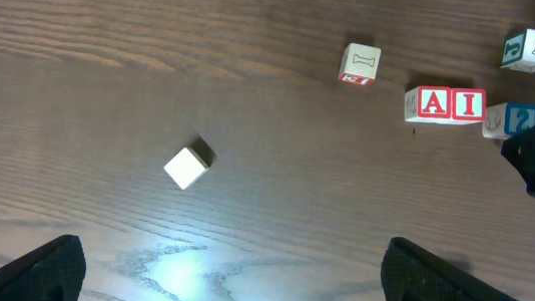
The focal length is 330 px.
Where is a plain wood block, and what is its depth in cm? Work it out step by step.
Pixel: (185, 167)
Edge pixels: (173, 179), (198, 156)
Span in pixels = sqrt((198 - 173)^2 + (179 - 156)^2) = 34 px
True span: about 3.3 cm
Depth = focal length * true span / span in pixels = 330 * 3.3 / 34 = 32.0 cm
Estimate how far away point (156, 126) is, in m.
0.355
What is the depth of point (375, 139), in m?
0.331
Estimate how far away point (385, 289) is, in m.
0.094
